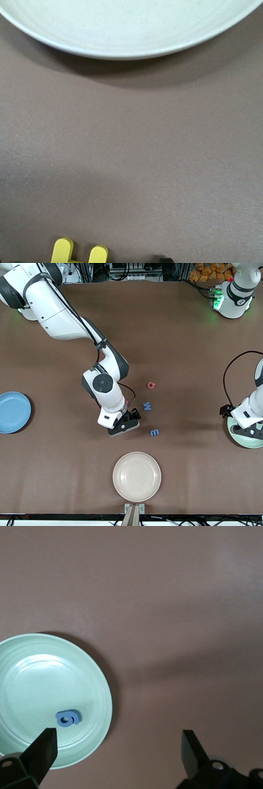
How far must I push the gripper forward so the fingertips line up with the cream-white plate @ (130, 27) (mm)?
The approach-axis offset between the TCP and the cream-white plate @ (130, 27) is 20 mm.
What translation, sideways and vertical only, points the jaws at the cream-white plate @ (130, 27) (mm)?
Pointing the fingers straight at the cream-white plate @ (130, 27) calls for a shift of 32 mm right and 146 mm up.
